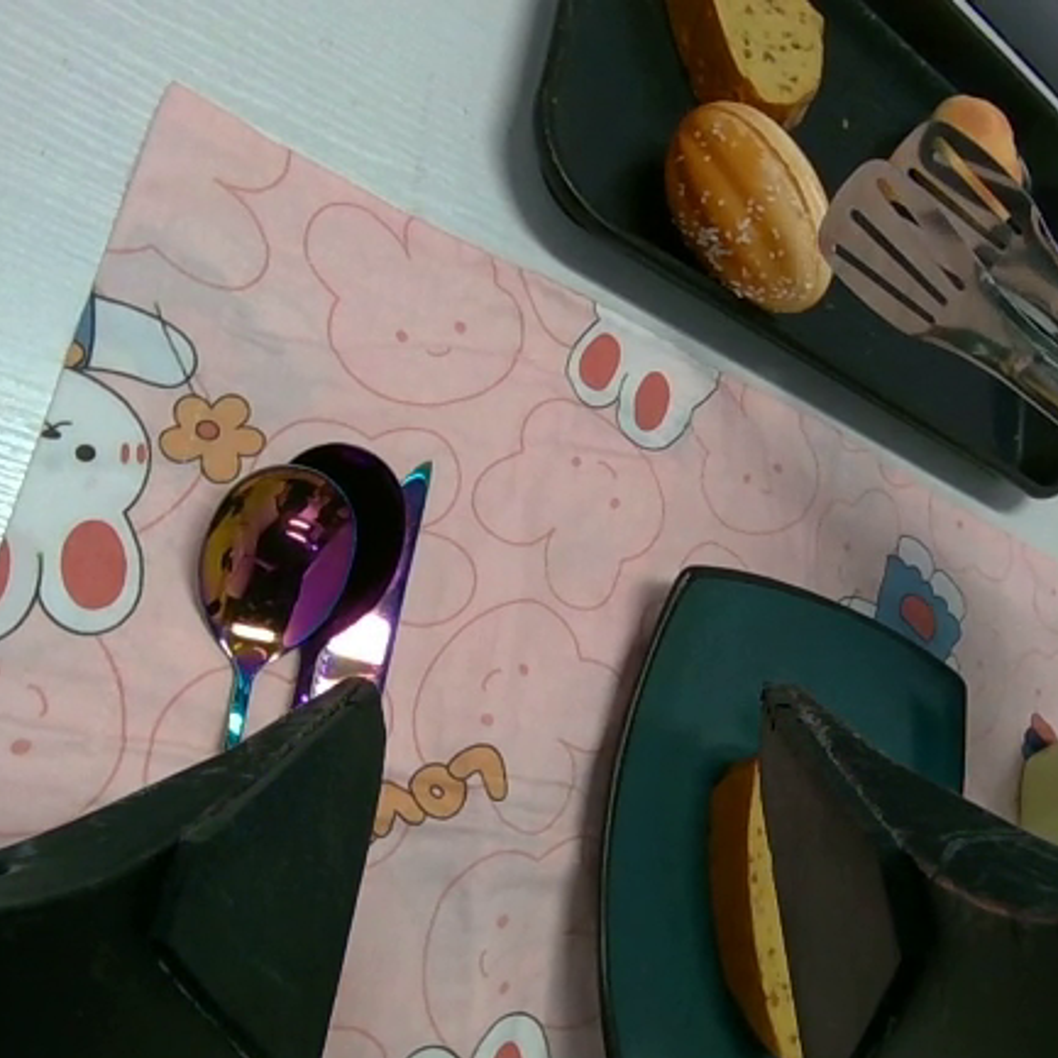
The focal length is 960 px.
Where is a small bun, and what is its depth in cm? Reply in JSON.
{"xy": [748, 201], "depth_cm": 34.2}
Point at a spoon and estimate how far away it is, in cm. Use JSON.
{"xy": [282, 531], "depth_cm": 24.4}
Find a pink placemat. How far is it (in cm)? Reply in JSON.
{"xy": [274, 316], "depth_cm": 27.9}
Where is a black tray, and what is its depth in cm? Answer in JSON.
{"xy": [612, 103], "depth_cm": 37.0}
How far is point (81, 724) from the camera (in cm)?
23.7
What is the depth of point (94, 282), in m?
0.252
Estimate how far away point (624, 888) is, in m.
0.304
